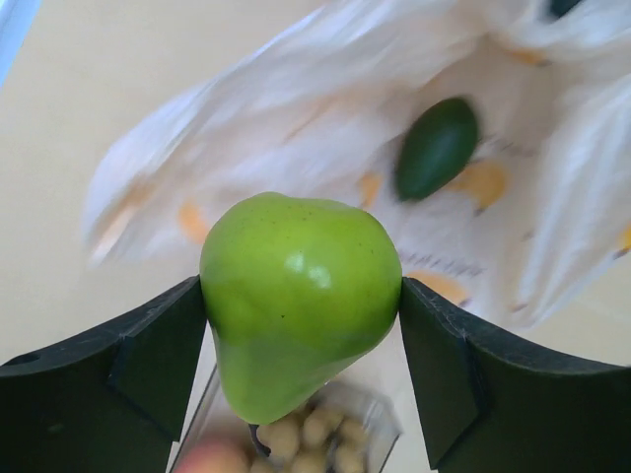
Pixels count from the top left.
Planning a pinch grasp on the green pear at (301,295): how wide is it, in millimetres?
69 mm

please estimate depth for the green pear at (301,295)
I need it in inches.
4.6 in

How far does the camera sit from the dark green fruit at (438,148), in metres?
0.306 m

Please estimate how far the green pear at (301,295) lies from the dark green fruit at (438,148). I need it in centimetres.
23.2 cm

